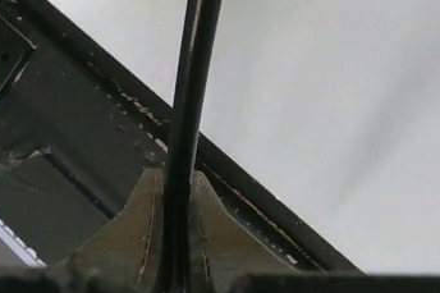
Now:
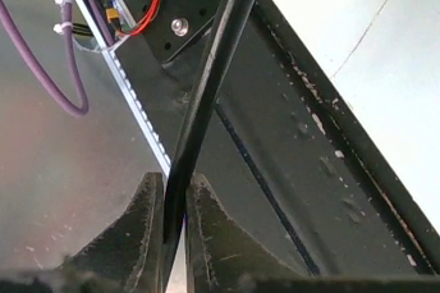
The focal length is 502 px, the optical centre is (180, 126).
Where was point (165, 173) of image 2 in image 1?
[11, 246]
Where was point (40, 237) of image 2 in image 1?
out of view
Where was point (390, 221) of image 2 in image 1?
[261, 226]
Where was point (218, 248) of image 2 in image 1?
on the gripper
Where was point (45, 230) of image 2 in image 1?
out of view
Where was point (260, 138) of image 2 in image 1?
[107, 179]
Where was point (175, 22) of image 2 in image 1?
out of view
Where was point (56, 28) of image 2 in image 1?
out of view
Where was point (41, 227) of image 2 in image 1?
out of view
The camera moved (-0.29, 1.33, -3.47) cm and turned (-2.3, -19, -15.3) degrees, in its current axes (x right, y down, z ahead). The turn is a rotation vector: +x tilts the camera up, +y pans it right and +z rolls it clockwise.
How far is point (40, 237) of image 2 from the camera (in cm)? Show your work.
In image 1: out of view, so can't triangulate
Depth ≈ 50.5 cm
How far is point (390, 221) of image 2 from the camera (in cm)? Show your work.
In image 1: (261, 226)
Lens distortion: small
With the camera's turn undone = (261, 226) rotated by (2.3, 19, 15.3) degrees = (414, 258)
Disparity in y = 258 − 221 = 37 px
Pixels from centre = 258 − 126 = 132 px
Depth = (focal length × move down − pixels from centre × move ahead) ÷ disparity = (502 × 1.33 − 132 × (-3.47)) ÷ 37 = (667.66 − (-458.04)) ÷ 37 = 1125.7 ÷ 37 = 30.4 cm
